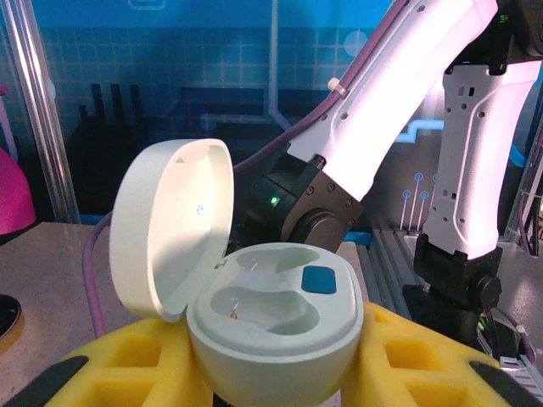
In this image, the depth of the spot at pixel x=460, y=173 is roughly 331 mm.
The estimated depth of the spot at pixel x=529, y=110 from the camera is 617 mm.
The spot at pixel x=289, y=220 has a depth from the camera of 224 mm.
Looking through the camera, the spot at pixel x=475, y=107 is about 301 mm away.
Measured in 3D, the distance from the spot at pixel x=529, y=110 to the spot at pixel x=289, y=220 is 644 mm.
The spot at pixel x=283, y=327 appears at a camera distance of 79 mm.
